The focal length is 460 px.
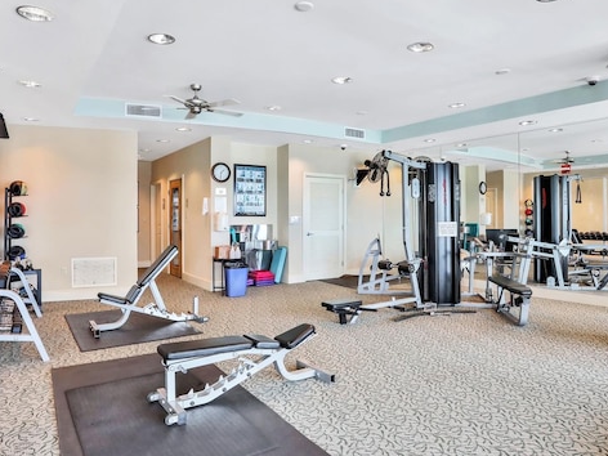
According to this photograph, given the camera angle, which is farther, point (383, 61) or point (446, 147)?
point (446, 147)

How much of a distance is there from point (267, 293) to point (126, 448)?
16.5ft

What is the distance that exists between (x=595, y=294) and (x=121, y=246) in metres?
7.09

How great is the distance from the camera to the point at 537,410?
10.0ft

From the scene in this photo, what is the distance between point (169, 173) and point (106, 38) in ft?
22.1

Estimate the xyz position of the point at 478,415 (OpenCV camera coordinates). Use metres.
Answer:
(1.13, 1.21, 2.99)

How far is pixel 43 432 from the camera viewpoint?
2.80 metres

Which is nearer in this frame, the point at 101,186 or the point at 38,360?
the point at 38,360

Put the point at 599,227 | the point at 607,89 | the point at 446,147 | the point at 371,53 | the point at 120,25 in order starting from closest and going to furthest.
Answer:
1. the point at 120,25
2. the point at 371,53
3. the point at 607,89
4. the point at 599,227
5. the point at 446,147

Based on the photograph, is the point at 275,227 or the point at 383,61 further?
the point at 275,227

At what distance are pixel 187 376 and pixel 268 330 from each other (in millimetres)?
1504

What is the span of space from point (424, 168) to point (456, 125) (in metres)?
1.13

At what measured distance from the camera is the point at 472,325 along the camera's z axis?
5419 mm

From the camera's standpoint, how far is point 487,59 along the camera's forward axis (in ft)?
15.0

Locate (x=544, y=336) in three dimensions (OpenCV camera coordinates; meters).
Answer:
(2.55, 1.15, 4.87)

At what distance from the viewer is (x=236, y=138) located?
25.8 ft

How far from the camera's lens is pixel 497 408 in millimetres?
3088

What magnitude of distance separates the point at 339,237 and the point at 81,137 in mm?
4998

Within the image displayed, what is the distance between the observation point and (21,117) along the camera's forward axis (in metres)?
6.20

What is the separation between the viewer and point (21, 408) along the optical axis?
10.2 feet

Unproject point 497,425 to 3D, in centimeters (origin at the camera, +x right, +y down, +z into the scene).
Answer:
(119, 122, 284)

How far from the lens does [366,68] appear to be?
4.84 metres

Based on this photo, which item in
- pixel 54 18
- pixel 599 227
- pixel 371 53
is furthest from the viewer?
pixel 599 227
